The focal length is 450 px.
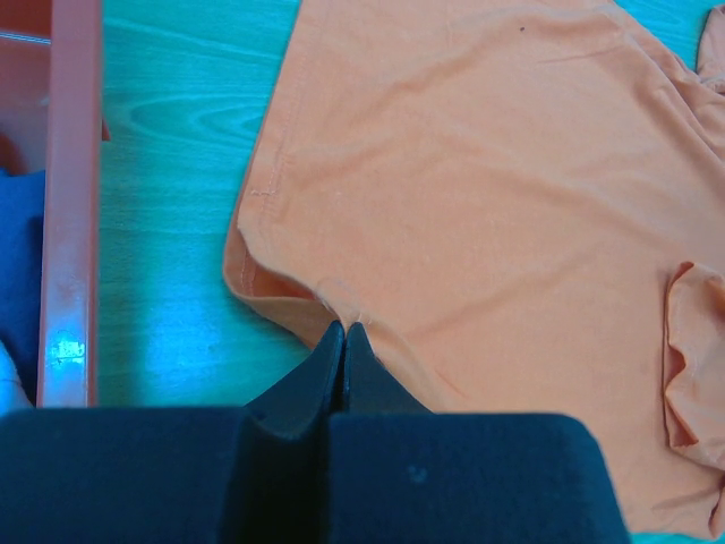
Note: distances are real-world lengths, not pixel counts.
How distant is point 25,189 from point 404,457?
174 mm

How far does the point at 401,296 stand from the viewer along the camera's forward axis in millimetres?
254

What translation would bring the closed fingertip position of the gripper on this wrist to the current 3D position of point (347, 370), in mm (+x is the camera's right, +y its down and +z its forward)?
(2, 3, -46)

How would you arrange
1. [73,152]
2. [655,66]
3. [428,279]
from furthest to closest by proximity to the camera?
[655,66]
[428,279]
[73,152]

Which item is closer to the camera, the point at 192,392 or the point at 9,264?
the point at 9,264

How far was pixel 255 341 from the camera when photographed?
0.731 ft

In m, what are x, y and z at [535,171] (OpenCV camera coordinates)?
(0.120, -0.075, 0.312)

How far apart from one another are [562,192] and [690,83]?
0.20 meters

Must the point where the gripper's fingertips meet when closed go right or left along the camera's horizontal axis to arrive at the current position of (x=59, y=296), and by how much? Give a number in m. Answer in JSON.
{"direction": "left", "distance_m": 0.085}

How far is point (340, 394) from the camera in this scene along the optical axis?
0.10m

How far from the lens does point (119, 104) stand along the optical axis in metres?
0.23

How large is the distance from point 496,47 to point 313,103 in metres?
0.16

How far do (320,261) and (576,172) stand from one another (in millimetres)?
212

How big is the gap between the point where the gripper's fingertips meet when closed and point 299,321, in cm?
6.8

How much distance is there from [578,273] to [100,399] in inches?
11.53

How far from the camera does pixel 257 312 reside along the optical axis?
8.66 inches

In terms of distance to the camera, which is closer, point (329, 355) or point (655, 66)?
point (329, 355)

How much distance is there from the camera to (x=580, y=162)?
1.093 feet

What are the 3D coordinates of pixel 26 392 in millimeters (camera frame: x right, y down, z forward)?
(-112, 38, 145)

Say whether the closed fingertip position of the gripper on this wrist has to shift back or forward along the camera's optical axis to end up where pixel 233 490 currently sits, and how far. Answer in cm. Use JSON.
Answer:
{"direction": "back", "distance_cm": 11.3}

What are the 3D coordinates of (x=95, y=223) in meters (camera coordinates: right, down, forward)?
(-0.086, -0.017, 0.140)

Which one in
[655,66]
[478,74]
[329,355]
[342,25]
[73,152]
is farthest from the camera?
[655,66]

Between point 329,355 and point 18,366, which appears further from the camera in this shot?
point 18,366

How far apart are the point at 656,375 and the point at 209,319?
0.30 m

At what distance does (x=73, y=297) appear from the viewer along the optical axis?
0.13 m

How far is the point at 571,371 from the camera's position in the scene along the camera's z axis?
0.29 m

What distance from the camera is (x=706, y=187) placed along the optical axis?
15.25 inches
